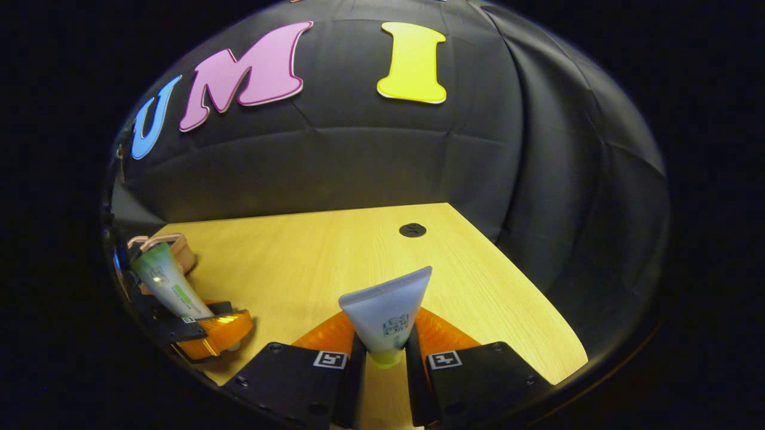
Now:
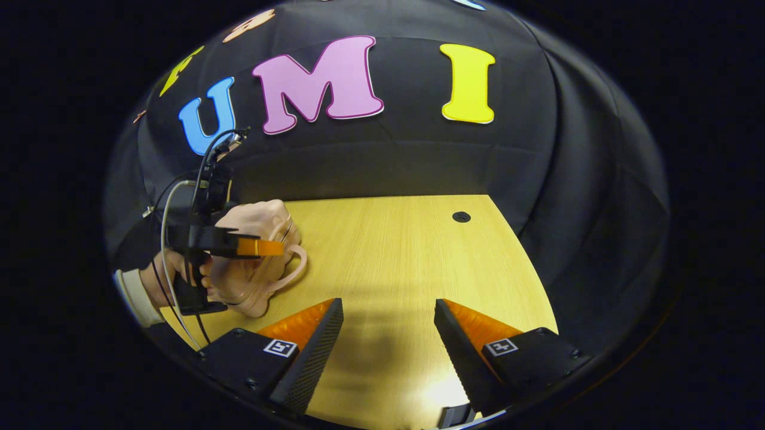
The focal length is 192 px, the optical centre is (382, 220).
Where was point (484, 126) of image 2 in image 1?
[435, 108]
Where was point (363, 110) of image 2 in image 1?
[277, 92]
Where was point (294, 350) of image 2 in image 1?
on the gripper
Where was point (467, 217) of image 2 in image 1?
[421, 230]
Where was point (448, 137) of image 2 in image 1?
[387, 121]
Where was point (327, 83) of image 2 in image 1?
[248, 69]
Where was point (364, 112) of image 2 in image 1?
[278, 94]
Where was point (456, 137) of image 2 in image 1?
[397, 122]
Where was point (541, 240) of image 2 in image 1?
[522, 252]
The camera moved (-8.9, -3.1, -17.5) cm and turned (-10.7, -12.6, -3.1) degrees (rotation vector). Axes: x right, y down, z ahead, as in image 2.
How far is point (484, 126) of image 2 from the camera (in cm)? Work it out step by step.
In image 1: (435, 108)
Lens distortion: too large to triangulate
Depth: about 43.8 cm
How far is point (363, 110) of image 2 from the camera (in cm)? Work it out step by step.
In image 1: (277, 92)
Lens distortion: too large to triangulate
Depth: about 41.7 cm
